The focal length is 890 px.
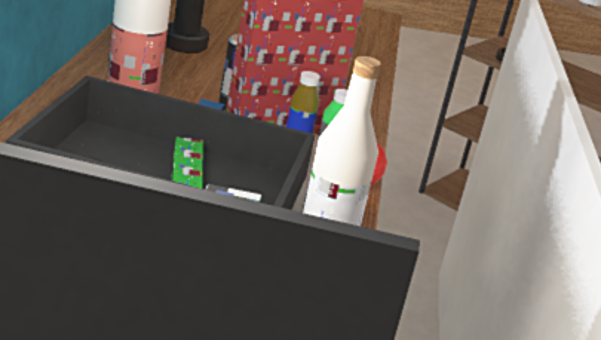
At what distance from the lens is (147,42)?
1415 millimetres

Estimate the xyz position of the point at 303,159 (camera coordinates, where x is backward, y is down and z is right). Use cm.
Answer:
(-130.2, -1.5, 0.5)

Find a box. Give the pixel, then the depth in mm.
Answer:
(294, 36), 1462 mm

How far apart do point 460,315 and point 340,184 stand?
3.706ft

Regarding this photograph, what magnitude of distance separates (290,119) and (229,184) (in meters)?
0.174

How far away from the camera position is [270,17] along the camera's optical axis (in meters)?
1.425

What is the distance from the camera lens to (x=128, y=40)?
1.411 metres

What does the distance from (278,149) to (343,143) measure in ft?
1.085

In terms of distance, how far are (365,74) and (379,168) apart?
354mm

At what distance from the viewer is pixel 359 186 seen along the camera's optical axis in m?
1.101

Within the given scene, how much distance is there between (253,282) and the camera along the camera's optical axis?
0.833 meters

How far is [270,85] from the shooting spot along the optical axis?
4.892 ft

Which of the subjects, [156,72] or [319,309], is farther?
[156,72]

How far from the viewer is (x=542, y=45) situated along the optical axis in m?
1.852

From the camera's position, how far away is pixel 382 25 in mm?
2181

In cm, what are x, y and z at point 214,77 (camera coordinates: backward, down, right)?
(-170.3, -17.7, -16.5)

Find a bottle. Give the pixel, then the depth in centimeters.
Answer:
[304,103], 142.4 centimeters
